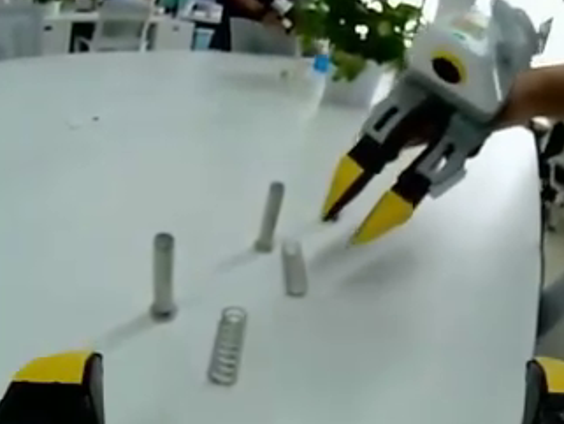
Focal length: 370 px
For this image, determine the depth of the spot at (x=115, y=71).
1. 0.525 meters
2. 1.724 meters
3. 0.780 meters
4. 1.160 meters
3.
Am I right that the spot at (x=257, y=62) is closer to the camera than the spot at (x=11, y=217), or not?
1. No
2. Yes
1.
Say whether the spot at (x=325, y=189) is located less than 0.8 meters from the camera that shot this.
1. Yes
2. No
1.
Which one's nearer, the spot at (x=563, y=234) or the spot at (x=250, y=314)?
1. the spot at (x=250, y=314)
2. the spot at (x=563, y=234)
1.
